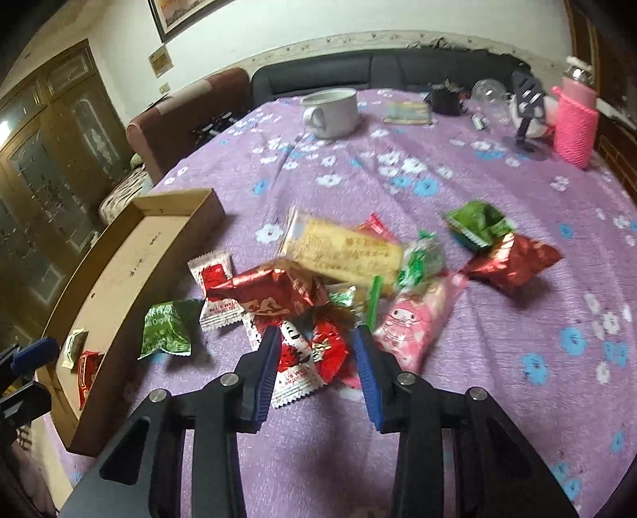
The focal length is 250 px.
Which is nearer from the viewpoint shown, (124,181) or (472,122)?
(472,122)

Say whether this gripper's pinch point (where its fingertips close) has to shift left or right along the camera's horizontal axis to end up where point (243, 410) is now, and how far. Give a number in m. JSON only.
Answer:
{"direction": "left", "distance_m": 0.025}

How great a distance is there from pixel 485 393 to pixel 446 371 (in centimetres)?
6.0

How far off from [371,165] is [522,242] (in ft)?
0.60

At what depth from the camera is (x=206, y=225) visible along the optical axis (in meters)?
0.23

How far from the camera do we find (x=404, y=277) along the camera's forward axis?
5.10 inches

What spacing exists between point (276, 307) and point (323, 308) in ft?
0.09

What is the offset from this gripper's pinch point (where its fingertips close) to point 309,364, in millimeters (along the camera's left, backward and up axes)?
(5, -2, -18)

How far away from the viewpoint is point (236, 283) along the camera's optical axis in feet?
0.42

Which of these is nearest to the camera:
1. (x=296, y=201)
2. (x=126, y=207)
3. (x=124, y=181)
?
(x=296, y=201)

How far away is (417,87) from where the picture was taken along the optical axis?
944 mm

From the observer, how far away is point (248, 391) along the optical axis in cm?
7.3

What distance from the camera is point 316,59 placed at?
1078 millimetres

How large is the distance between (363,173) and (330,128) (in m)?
0.12

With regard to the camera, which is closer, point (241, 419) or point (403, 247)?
point (241, 419)

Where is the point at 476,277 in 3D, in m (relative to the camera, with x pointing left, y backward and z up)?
(-0.113, -0.148, -0.006)

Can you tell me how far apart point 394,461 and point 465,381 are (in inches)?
2.33

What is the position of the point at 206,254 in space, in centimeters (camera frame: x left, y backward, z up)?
(10.9, -22.4, 1.3)

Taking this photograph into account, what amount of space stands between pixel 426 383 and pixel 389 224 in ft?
0.46

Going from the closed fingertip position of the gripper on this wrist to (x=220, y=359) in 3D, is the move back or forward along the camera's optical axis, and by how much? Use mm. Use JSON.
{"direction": "forward", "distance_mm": 23}

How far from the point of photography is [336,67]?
103.9 cm

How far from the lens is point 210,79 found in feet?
3.74

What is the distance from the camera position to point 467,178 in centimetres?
21.2

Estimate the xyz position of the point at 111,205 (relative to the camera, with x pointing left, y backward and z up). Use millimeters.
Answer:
(1965, -1658, 600)

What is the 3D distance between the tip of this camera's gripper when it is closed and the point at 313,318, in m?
0.01

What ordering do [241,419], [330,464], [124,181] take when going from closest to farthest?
[241,419] < [330,464] < [124,181]

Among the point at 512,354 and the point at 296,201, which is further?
the point at 296,201
